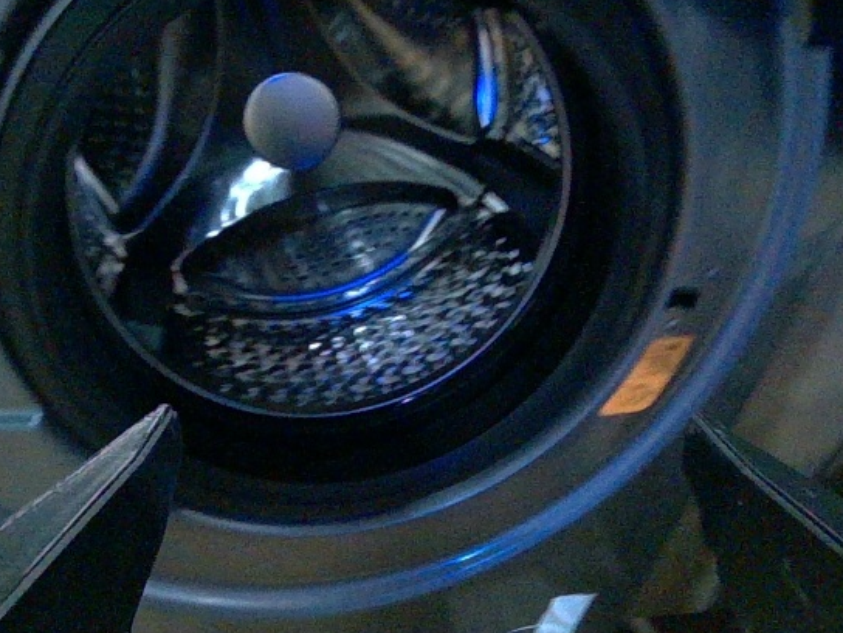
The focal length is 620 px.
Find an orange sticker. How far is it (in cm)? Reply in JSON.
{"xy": [648, 374], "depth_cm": 37.2}
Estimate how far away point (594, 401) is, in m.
0.390
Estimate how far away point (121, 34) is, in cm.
24.9
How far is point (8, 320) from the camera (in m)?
0.289
